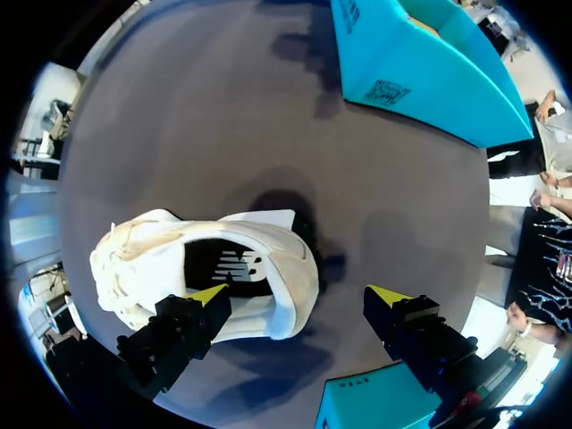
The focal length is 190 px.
How far does pixel (172, 112) lie from the point of view of this shot? [m] Reply in plain English. -> About 0.173 meters from the camera.
pixel (175, 192) vs pixel (430, 90), which is further away
Reply in plain English. -> Probably pixel (175, 192).
depth check: pixel (199, 288) beyond pixel (310, 190)? Yes or no? -> No.
delta depth pixel (222, 192) vs pixel (259, 273)? [m] Reply in plain English. -> by 0.034 meters
How distant is pixel (199, 288) from pixel (222, 192)? [m] Reply in plain English. -> My estimate is 0.102 meters.
